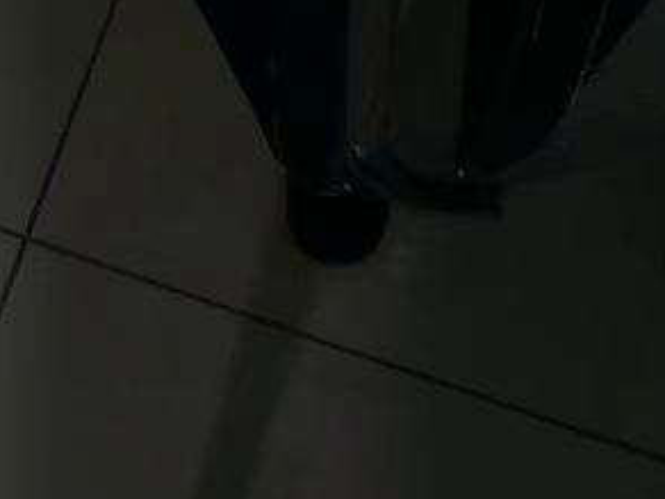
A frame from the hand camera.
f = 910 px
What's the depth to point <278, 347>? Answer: about 63.9 cm
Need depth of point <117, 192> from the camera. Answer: about 64.3 cm
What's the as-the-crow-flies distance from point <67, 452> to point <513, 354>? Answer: about 32.4 cm
